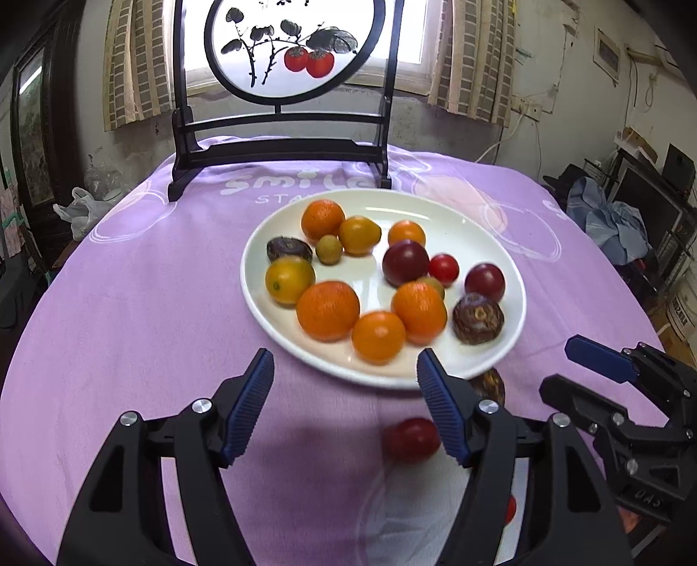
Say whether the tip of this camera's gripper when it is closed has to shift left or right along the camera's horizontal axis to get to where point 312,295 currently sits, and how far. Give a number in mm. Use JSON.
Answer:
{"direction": "left", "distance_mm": 21}

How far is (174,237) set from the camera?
26.8 centimetres

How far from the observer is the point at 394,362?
18.0 cm

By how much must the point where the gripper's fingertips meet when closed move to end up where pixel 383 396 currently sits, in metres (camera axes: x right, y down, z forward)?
(0.026, 0.039, 0.039)

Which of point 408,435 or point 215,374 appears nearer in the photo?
point 408,435

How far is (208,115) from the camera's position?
0.799 meters

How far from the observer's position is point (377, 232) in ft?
0.826

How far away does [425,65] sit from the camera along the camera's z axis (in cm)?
74.0

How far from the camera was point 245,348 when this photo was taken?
186 millimetres

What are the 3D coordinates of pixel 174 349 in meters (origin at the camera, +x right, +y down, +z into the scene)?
(-0.134, 0.049, 0.176)

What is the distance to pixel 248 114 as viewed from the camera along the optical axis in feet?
1.126

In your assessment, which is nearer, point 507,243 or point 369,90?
point 507,243

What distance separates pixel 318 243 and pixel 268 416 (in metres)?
0.153

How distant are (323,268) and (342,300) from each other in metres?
0.078

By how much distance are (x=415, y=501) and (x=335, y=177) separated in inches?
16.40

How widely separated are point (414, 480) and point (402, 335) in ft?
0.314

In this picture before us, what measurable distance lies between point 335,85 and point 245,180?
0.201 m

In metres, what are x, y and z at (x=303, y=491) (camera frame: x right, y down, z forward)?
(-0.024, 0.119, 0.122)

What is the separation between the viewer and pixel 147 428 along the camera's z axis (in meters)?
0.063

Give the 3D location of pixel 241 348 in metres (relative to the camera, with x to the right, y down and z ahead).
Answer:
(-0.077, 0.046, 0.186)

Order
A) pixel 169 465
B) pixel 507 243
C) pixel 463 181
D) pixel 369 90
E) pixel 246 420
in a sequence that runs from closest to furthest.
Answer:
pixel 246 420, pixel 169 465, pixel 507 243, pixel 463 181, pixel 369 90

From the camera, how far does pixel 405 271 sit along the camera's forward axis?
217mm

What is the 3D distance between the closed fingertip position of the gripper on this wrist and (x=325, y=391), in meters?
0.055

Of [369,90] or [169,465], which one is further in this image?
[369,90]

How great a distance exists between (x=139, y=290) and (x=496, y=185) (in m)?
0.592

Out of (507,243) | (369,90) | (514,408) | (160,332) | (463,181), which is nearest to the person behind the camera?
(514,408)

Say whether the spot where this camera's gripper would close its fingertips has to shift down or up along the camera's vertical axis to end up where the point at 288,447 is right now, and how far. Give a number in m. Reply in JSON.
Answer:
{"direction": "down", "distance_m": 0.064}
